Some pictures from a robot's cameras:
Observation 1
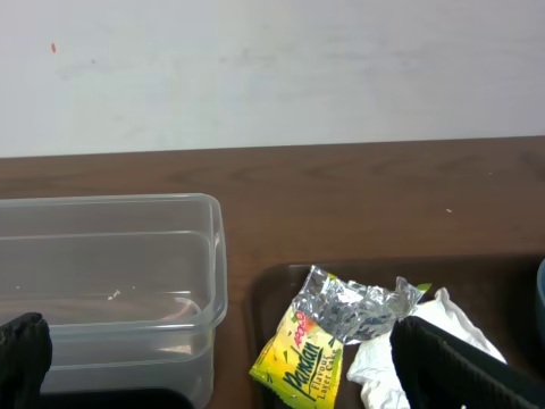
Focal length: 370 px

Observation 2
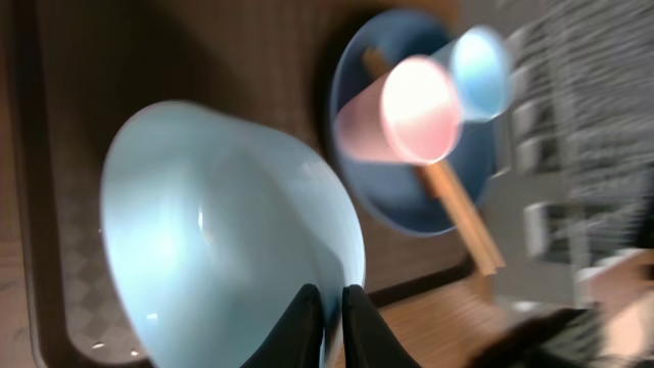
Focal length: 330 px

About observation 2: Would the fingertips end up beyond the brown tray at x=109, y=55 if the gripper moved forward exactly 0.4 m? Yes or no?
yes
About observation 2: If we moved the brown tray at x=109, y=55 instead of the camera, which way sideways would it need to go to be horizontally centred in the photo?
right
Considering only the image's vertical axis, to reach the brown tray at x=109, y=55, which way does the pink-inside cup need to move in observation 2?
up
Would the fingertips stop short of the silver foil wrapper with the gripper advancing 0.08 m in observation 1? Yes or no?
yes
